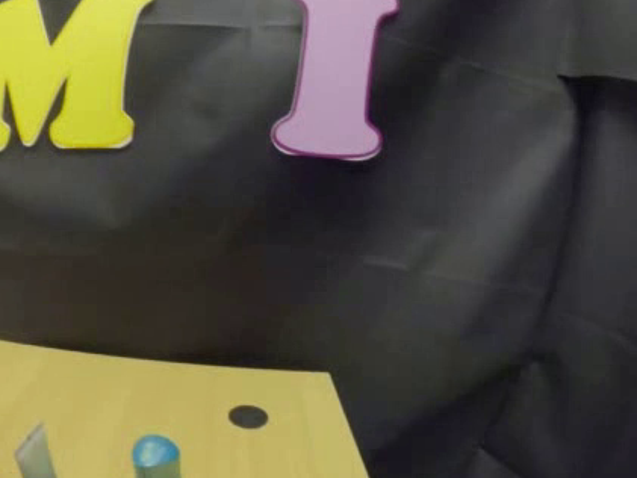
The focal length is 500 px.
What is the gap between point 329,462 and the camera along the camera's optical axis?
517 mm

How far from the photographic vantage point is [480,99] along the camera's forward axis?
2.442ft

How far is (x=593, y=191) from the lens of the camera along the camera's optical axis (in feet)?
2.489

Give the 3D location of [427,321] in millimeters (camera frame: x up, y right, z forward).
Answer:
(-158, 188, 784)

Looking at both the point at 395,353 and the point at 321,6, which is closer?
the point at 321,6

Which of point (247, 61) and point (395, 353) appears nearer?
point (247, 61)

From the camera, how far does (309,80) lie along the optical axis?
678mm

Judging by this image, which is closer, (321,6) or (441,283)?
(321,6)

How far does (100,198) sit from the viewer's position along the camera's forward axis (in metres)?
0.683

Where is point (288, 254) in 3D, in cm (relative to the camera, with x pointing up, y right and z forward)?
(-2.8, -4.7, 73.8)

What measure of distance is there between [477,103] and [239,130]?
39.6 cm

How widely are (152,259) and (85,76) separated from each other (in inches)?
14.34

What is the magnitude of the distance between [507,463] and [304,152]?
799 mm

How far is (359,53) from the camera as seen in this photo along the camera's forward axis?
26.82 inches

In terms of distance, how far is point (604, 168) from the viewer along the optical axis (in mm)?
740

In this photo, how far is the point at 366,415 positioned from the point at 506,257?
0.413 meters

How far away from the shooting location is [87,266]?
0.702m

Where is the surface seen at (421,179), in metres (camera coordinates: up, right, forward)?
(0.113, 0.166, 0.751)

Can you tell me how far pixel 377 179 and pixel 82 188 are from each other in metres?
0.466

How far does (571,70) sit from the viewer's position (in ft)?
2.531

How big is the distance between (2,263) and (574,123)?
1.070m
